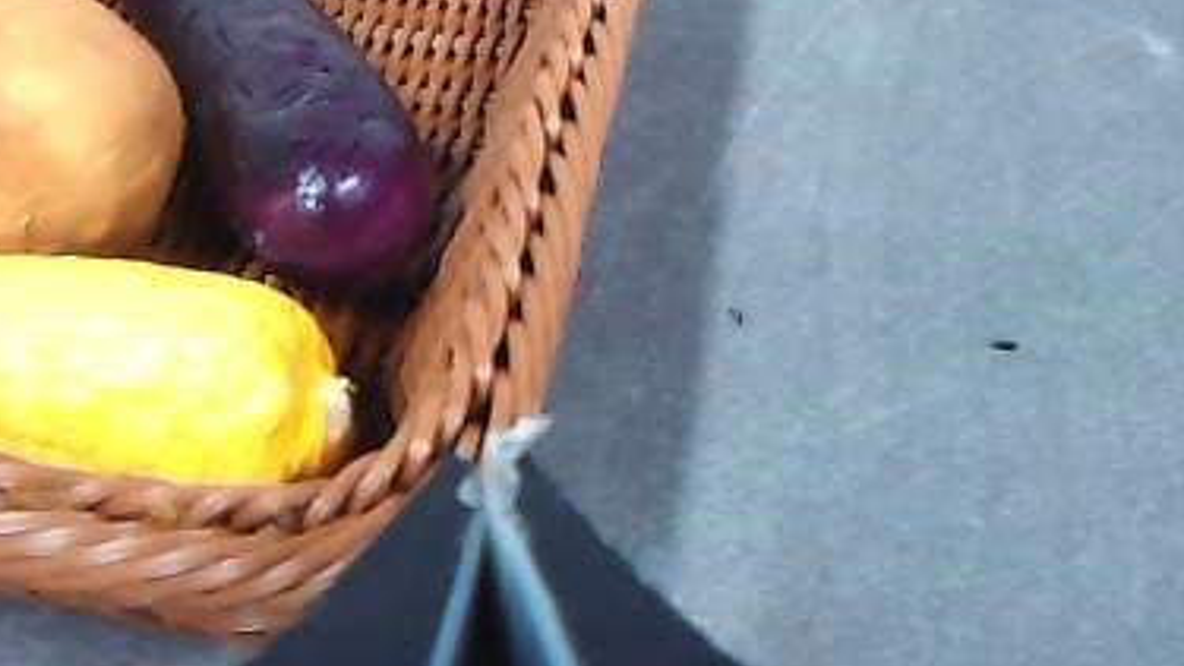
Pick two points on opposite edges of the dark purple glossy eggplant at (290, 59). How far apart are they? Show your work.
Physical size ≈ 3.3 cm
Opposite edges: (191, 112), (345, 31)
Size in the image = √((345 - 191)² + (112 - 31)²) = 174 px
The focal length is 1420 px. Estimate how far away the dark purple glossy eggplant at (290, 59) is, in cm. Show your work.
Distance = focal length × physical size / size in the image = 1420 × 3.3 / 174 = 26.9 cm
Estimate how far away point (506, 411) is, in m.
0.19
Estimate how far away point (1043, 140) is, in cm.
33.4
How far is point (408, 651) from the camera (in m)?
0.09
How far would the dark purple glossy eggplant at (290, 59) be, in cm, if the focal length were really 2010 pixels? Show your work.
Distance = focal length × physical size / size in the image = 2010 × 3.3 / 174 = 38.1 cm
